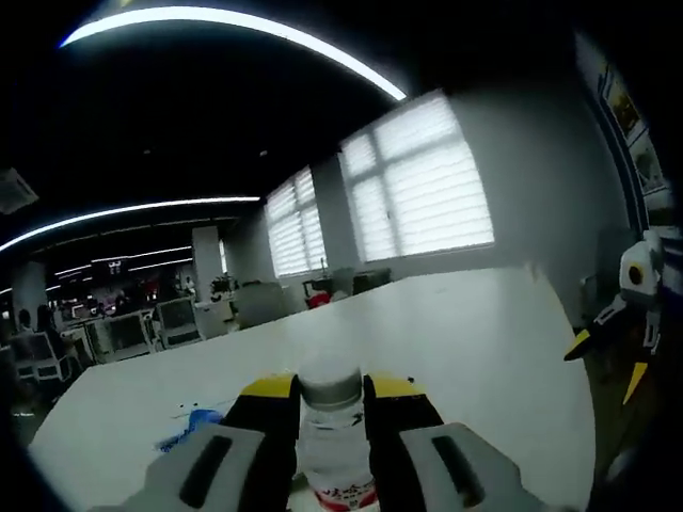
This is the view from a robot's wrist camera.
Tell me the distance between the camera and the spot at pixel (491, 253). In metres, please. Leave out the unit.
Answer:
1.75
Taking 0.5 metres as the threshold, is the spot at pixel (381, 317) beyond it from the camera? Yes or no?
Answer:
Yes
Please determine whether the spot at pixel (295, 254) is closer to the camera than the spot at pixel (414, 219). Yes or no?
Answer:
No
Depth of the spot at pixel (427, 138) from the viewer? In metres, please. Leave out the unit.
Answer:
2.00
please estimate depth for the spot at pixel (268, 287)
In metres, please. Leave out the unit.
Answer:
2.36
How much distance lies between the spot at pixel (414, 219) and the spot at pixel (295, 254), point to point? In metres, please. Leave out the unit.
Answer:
2.67
